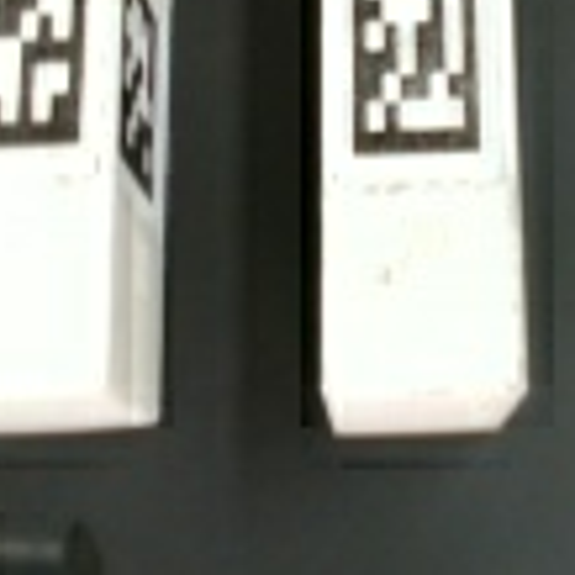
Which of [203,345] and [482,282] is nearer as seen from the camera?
[482,282]

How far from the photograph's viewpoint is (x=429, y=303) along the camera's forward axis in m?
0.121

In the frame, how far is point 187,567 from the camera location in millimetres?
152

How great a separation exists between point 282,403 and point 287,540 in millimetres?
14

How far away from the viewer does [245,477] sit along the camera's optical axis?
0.502 ft

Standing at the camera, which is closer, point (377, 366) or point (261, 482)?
point (377, 366)

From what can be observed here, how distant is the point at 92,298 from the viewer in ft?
0.421

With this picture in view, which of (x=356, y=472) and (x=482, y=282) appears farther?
(x=356, y=472)

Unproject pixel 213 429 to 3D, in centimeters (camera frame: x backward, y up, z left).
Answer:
(-15.4, -1.4, 1.3)

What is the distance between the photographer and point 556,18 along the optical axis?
6.15 inches

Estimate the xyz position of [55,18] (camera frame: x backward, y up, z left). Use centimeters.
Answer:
(-13.5, 2.4, 3.6)

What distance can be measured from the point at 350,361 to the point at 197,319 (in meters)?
0.044

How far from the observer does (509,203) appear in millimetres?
122

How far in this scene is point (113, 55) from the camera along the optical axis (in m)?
0.134

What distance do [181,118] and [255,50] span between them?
0.016 meters

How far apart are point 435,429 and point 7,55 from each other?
79mm

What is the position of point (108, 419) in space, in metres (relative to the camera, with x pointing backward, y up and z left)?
(-0.151, -0.013, 0.030)

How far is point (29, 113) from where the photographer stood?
5.26 inches

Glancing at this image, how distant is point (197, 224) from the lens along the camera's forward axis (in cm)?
15.9

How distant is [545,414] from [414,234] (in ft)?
0.136

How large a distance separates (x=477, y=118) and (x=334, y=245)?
25 mm
